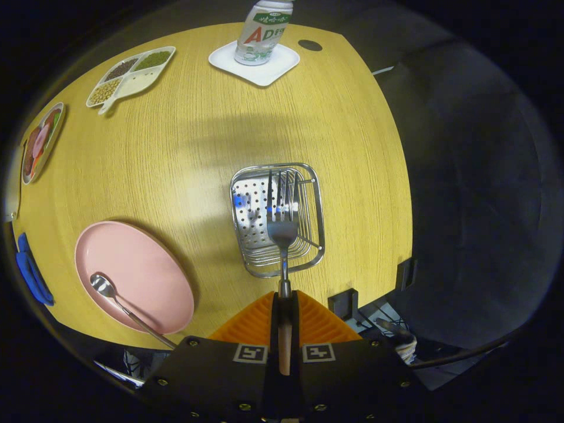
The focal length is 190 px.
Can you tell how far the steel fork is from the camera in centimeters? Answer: ~14.3 cm
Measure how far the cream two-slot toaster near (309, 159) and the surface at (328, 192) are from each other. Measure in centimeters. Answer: not in view
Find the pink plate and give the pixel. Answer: (143, 270)
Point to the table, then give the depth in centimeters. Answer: (213, 129), 22.6 cm
